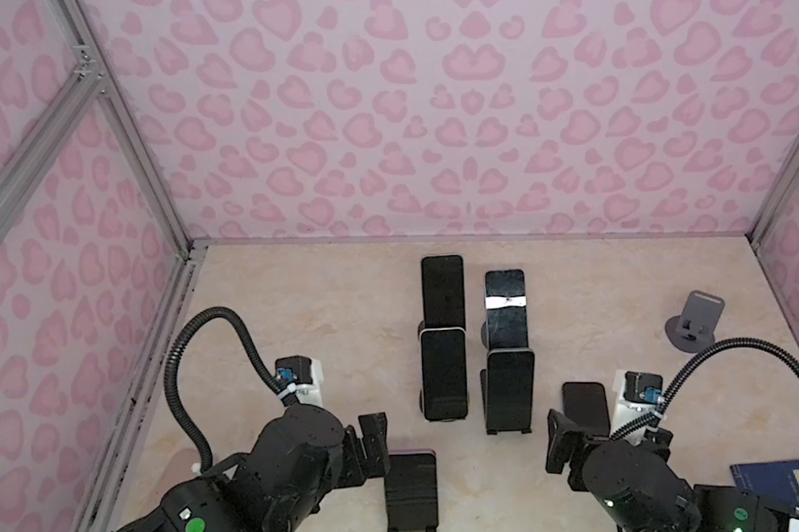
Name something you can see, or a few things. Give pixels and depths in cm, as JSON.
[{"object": "front left purple phone", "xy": [409, 484], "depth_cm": 80.4}, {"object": "diagonal aluminium frame bar", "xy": [80, 84], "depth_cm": 89.2}]
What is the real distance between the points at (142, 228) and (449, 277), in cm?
59.1
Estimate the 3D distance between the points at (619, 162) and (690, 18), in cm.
27.4
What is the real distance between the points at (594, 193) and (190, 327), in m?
0.89
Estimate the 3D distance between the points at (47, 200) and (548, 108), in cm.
79.4
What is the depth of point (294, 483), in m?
0.52
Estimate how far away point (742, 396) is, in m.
1.01
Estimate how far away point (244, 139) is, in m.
1.08
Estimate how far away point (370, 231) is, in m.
1.25
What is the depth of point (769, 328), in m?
1.12
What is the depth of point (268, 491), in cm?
49.9
